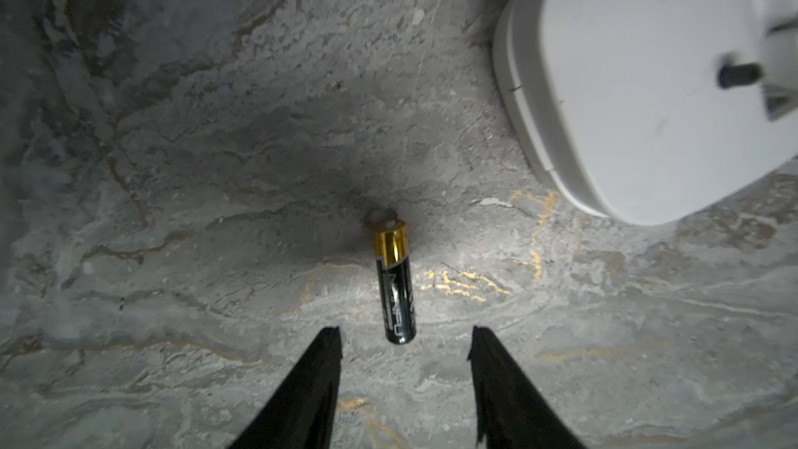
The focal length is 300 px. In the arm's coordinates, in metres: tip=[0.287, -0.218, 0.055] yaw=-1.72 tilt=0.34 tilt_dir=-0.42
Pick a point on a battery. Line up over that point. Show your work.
Battery: at (389, 228)
Spot straight below the gripper: (401, 298)
Gap right in the image ≈ -0.005 m
Gap up in the image ≈ 0.029 m
Image right, in the arm's axes = (cos(yaw), sin(yaw)) = (cos(-1.72), sin(-1.72)) = (-0.149, -0.989)
Image up, in the arm's axes = (-sin(yaw), cos(yaw)) = (0.989, -0.149)
Move = gap right × image right + gap up × image up = -0.005 × (-0.149, -0.989) + 0.029 × (0.989, -0.149) = (0.029, 0.001) m
New position = tip + move = (0.287, -0.218) + (0.029, 0.001) = (0.316, -0.217) m
Length of the move = √(0.029² + 0.001²) = 0.029 m
Lined up to begin with (within 0.02 m)? 0.029 ≥ 0.02, so no
